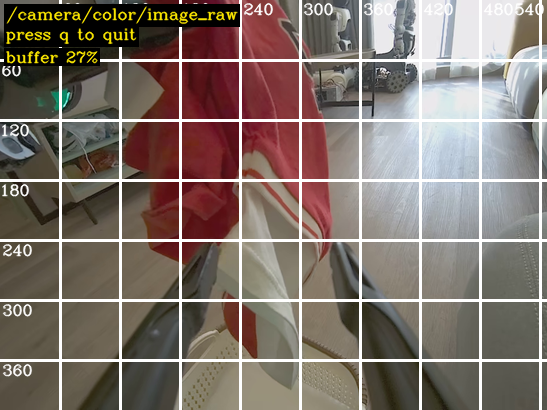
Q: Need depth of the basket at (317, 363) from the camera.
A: about 0.463 metres
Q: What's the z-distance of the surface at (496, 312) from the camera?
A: about 0.331 metres
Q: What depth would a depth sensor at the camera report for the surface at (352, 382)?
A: about 0.416 metres
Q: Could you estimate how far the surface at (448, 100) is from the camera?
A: about 2.250 metres
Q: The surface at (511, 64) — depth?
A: about 2.030 metres
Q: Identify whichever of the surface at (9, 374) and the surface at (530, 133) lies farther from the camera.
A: the surface at (530, 133)
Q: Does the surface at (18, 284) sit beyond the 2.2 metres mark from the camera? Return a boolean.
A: false
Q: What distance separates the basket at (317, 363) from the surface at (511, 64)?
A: about 2.634 metres
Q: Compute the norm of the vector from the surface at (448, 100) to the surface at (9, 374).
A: about 2.905 metres
